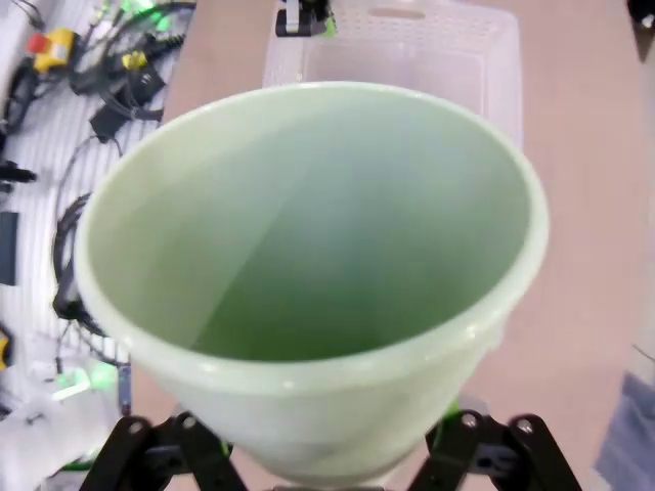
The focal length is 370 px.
Q: Estimate how far from the lens the spot at 47,376 is.
A: 0.501 m
Q: Estimate how far from the lens the spot at 642,353 is.
A: 0.335 m
Q: Estimate how far from the lens the spot at 613,124 is.
A: 0.330 m
Q: Estimate how far from the lens the spot at 441,456 is.
A: 0.081 m
Q: Estimate how far from the lens the spot at 570,65 is.
A: 0.333 m
Q: Estimate how far from the lens the spot at 543,342 is.
A: 0.346 m
Q: Between the spot at 570,65 and the spot at 642,353, what's the distance?
A: 0.363 m
